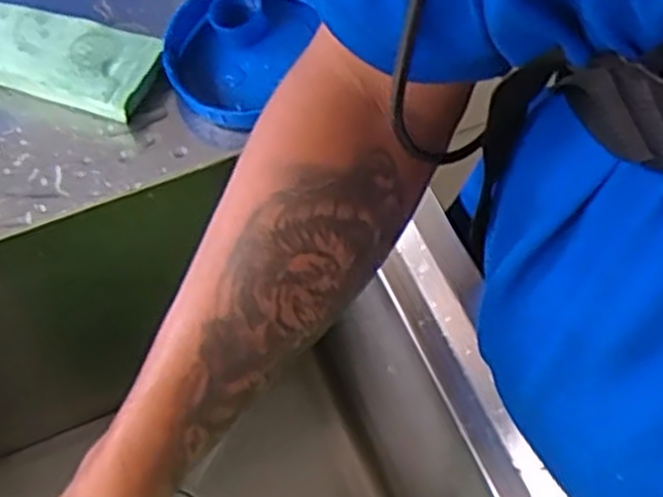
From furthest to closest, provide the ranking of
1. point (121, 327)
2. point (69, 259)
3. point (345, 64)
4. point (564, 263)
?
point (121, 327) → point (69, 259) → point (345, 64) → point (564, 263)

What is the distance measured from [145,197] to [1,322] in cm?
17.7

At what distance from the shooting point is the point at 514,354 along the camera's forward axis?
1.128 ft

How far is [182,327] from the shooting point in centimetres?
34.1

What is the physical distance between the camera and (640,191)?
9.91 inches

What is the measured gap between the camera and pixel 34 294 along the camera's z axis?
1.945 feet

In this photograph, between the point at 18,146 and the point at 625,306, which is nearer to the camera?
the point at 625,306

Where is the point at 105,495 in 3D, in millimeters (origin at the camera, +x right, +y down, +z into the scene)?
(-95, 103, 321)

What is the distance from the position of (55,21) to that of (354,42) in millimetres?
341

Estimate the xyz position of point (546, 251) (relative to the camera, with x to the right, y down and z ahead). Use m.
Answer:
(0.081, 0.001, 0.303)

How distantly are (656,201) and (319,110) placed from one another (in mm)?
147

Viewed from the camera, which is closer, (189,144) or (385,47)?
(385,47)

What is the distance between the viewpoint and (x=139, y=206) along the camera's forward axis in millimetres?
546

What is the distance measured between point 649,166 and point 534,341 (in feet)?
0.325

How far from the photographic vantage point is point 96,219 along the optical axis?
53.5 cm

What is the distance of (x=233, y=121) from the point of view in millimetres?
545

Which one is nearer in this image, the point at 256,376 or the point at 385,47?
the point at 385,47

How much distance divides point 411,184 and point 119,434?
170 mm

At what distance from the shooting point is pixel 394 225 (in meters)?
0.367

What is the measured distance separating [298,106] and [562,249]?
0.416 feet

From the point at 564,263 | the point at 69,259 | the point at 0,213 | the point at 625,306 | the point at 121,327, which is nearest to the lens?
the point at 625,306

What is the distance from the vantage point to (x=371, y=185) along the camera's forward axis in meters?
0.348

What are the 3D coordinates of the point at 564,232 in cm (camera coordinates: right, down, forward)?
(8.4, -0.6, 29.3)
